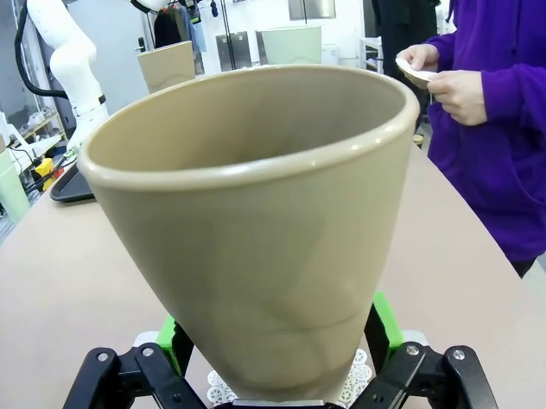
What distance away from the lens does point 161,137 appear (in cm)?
9.4

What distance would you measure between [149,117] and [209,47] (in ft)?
13.73

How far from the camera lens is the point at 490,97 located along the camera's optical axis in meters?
0.33

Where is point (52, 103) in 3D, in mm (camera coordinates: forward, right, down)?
(3386, -3037, -1411)

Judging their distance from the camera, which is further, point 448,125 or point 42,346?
point 448,125

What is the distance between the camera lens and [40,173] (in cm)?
76.1

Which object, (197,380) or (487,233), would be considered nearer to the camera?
(197,380)

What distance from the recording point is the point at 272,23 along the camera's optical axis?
11.684 feet

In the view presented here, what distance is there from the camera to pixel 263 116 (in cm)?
10.5

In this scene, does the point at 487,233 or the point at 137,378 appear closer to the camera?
the point at 137,378

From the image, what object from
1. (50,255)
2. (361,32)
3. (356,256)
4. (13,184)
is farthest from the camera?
(361,32)

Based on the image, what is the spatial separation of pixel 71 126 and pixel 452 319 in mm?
5386

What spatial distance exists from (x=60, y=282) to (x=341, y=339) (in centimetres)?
28.9

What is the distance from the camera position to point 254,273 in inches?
2.36

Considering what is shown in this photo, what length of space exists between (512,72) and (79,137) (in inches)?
42.06

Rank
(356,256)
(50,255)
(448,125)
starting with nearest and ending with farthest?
(356,256), (50,255), (448,125)

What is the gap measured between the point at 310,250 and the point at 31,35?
497.5cm

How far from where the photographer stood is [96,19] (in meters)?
3.31

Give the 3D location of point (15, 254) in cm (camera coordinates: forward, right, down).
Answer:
(30.0, -33.1, 6.1)

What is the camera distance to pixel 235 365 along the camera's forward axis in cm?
9.0

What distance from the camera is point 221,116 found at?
0.338ft

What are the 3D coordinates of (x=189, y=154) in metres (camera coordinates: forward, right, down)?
(0.103, -0.028, -0.017)

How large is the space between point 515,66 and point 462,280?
1.049 feet
